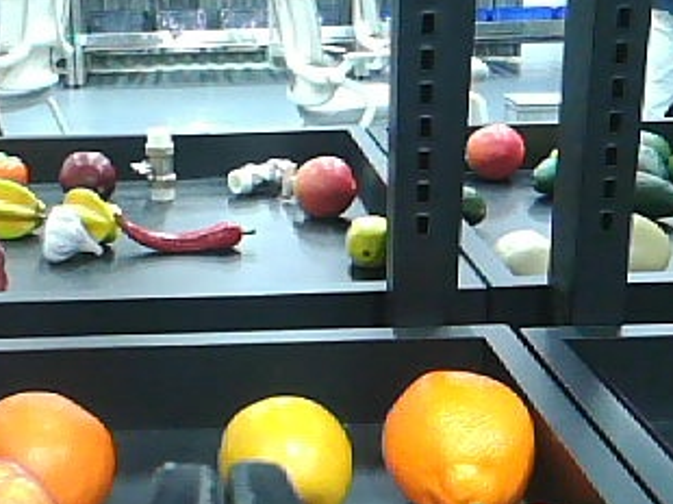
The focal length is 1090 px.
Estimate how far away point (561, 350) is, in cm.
80.4
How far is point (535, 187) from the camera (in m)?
1.475
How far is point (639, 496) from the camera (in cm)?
61.0
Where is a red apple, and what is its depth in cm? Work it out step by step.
Pixel: (326, 183)
Endpoints: (294, 186), (357, 186)
Size in pixels = 357 − 294 = 63 px
Real size ≈ 8.0 cm
Distance = focal length × real size ÷ size in pixels = 1090 × 8.0 ÷ 63 = 138.4 cm
